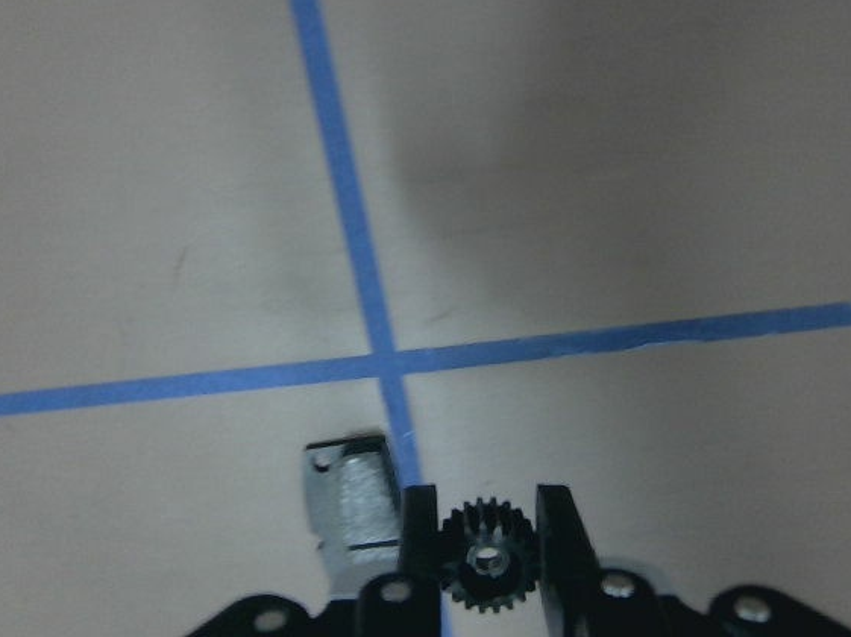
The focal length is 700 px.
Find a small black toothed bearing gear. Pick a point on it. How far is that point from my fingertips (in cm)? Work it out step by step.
Where the fingertips would meet: pixel (486, 528), depth ≈ 16.0 cm
Small black toothed bearing gear: pixel (490, 564), depth ≈ 15.2 cm
Forward = object depth - fingertip depth = 15.2 - 16.0 = -0.8 cm
Right of the fingertips ≈ 0.0 cm
Down from the fingertips ≈ 0.5 cm
Total distance = sqrt(forward^2 + right^2 + down^2) = sqrt((-0.8)^2 + 0.0^2 + 0.5^2) = 0.9 cm
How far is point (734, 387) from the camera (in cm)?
27.3
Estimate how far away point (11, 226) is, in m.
0.27
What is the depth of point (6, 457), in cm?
29.7
